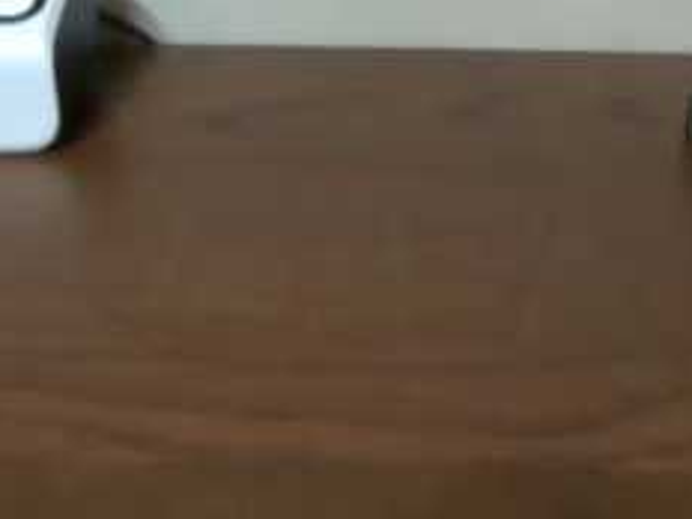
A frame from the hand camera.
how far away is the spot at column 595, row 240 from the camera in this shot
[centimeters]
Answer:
43.0 centimeters
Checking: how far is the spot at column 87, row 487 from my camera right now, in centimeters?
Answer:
33.0 centimeters
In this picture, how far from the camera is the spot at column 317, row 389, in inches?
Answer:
14.2 inches
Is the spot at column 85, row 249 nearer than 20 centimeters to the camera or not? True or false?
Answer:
false
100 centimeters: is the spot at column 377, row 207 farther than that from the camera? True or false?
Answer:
false
